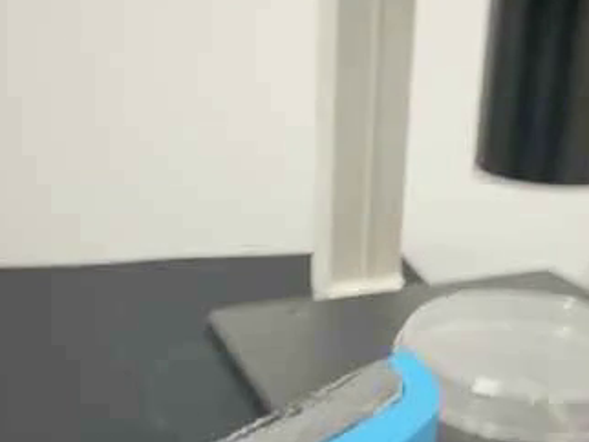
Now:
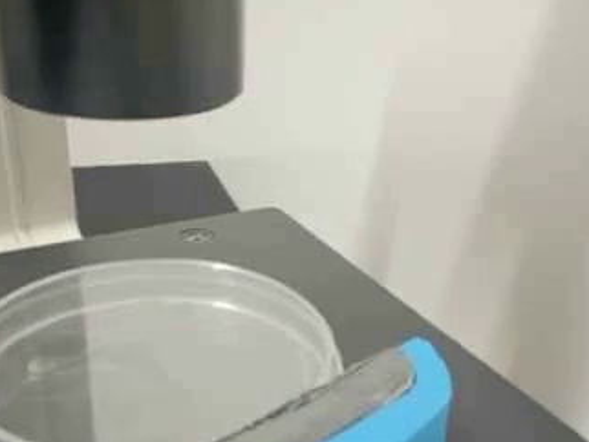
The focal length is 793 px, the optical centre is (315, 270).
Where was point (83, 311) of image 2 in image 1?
[463, 328]
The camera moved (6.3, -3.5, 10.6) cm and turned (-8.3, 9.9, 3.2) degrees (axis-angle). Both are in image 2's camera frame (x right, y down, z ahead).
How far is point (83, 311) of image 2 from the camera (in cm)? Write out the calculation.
Match in image 1: (463, 328)
Lens distortion: small
Without the rotation = (463, 328) rotated by (8.3, -9.9, -3.2) degrees = (324, 208)
Disparity in x = 324 - 83 = 241 px
Pixels from centre = 324 - 315 = 9 px
Depth = (focal length * move right - pixels from centre * move ahead) / disparity = (793 * 6.3 - 9 * 10.6) / 241 = (4995.9 - 95.4) / 241 = 4900.5 / 241 = 20.3 cm
